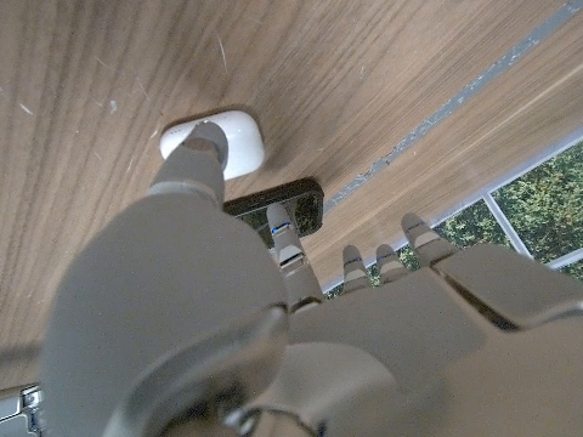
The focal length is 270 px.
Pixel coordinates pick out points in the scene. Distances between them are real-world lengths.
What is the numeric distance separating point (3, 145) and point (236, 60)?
0.124 m

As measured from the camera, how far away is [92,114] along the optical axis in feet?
0.508

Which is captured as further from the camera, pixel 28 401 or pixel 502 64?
pixel 28 401

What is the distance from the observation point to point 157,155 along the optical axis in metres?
0.188

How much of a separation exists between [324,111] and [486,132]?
0.686 feet

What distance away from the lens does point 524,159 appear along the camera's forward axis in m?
0.371

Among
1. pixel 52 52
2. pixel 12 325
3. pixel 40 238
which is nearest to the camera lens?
pixel 52 52

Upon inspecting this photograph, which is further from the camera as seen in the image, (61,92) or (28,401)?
(28,401)

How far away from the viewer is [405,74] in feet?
0.612

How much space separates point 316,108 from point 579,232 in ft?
1.389

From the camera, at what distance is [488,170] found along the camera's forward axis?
364 millimetres

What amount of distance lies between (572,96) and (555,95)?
0.112 ft

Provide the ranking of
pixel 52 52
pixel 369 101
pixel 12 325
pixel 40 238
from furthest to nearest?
pixel 12 325
pixel 40 238
pixel 369 101
pixel 52 52

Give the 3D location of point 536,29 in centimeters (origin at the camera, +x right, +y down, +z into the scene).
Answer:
(18.1, -12.9, 18.4)

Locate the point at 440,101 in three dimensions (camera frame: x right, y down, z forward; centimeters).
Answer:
(12.6, -9.1, 21.8)

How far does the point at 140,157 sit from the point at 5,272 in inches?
6.33

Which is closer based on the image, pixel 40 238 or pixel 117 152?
pixel 117 152

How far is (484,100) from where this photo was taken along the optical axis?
23.2 cm

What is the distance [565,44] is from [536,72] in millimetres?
24

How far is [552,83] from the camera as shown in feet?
0.783

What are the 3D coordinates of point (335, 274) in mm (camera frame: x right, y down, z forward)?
(97, 112, 569)

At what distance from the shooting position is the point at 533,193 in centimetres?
37.1

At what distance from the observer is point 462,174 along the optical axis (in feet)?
1.135
